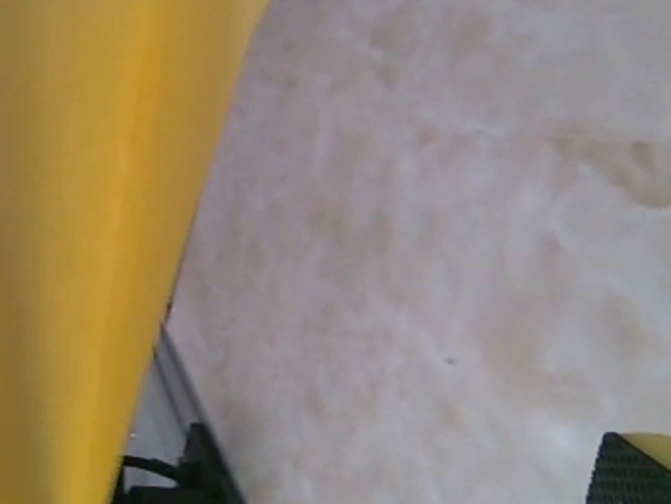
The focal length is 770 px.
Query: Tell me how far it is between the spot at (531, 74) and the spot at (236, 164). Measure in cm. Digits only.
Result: 36.0
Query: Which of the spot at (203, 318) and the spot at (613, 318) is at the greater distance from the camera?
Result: spot at (203, 318)
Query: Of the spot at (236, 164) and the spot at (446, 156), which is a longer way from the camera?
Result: spot at (236, 164)
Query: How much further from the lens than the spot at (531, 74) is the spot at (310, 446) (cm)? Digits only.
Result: 12.6
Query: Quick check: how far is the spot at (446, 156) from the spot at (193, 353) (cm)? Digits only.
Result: 37.2
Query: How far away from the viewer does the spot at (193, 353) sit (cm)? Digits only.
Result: 66.5
